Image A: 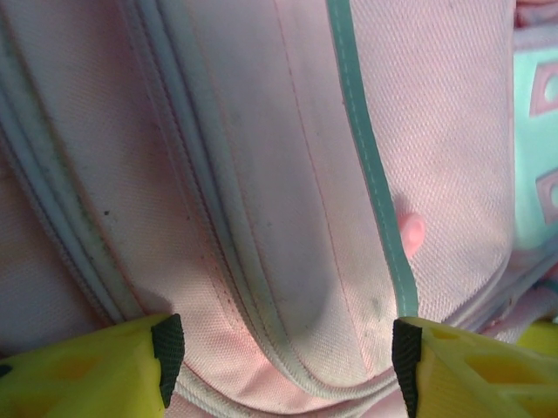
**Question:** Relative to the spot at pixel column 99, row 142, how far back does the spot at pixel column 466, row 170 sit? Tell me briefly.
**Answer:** Estimated 0.055 m.

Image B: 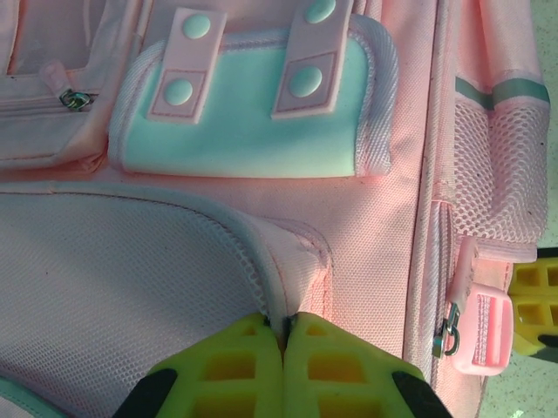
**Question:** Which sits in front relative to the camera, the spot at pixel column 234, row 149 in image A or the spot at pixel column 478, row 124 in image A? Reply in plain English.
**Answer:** The spot at pixel column 234, row 149 in image A, by the look of it.

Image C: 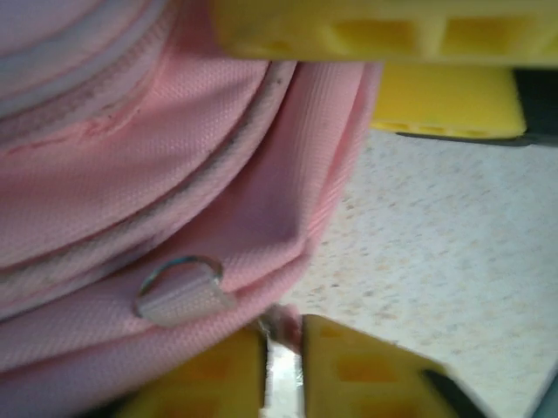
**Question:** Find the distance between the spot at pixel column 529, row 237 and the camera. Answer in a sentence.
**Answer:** Its depth is about 0.251 m.

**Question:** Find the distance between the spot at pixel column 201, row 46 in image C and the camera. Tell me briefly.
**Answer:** 0.066 m, roughly.

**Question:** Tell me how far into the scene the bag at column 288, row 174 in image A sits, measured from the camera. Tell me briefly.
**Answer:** Roughly 0.089 m from the viewpoint.

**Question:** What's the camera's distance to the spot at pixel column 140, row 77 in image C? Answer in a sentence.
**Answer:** I'd say 0.063 m.

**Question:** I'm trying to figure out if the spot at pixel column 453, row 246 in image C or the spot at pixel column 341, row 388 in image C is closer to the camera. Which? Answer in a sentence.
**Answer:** The spot at pixel column 341, row 388 in image C sits closer.

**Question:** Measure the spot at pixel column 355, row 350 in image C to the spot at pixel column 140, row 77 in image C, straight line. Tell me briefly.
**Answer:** 0.069 m or so.

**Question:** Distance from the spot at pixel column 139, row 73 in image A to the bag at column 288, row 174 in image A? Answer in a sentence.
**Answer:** That's roughly 0.042 m.

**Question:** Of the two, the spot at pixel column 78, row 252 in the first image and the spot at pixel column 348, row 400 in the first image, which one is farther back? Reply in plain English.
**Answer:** The spot at pixel column 348, row 400 in the first image, I'd say.

